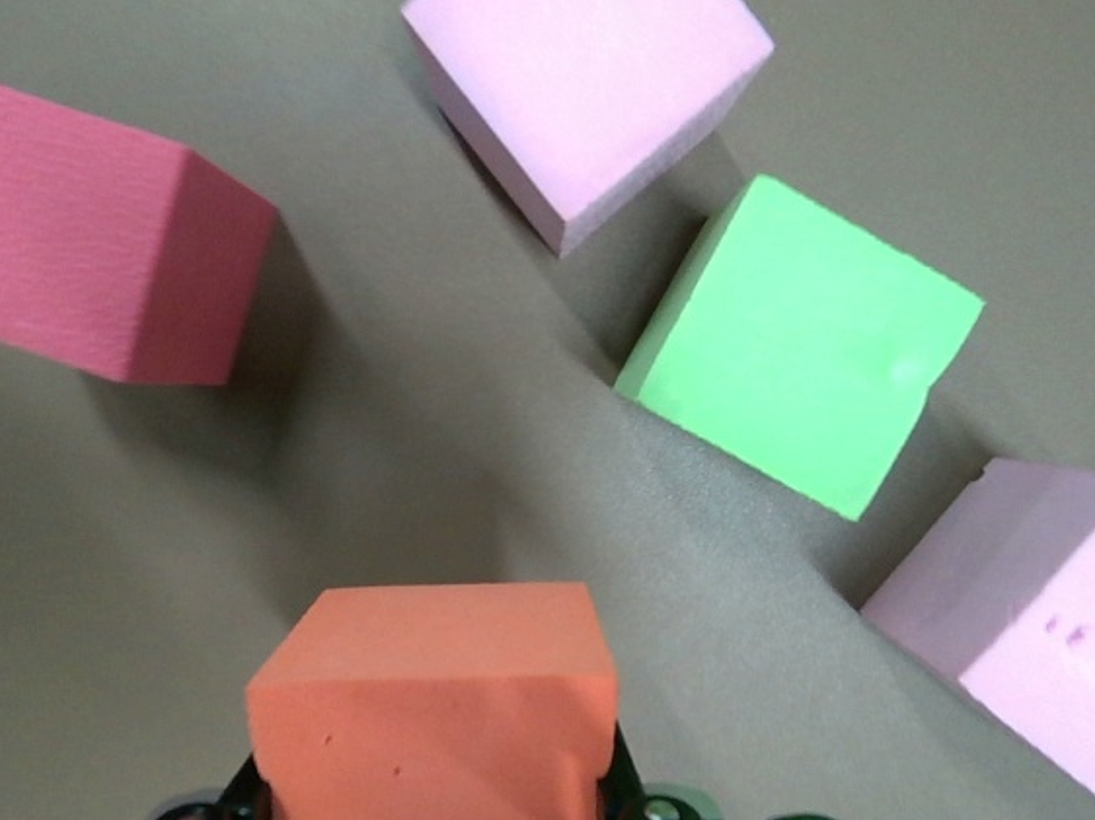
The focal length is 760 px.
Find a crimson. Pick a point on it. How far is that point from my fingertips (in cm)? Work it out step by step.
Where the fingertips would meet: pixel (447, 739), depth ≈ 16.4 cm
Crimson: pixel (67, 228), depth ≈ 18.0 cm
Ahead = object depth - fingertip depth = 18.0 - 16.4 = 1.6 cm
Right of the fingertips ≈ -9.3 cm
Down from the fingertips ≈ -11.7 cm
Straight-line distance = √(ahead² + right² + down²) = √(1.6² + (-9.3)² + (-11.7)²) = 15.0 cm
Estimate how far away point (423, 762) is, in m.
0.120
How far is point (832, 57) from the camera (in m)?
0.219
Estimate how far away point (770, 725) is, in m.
0.241
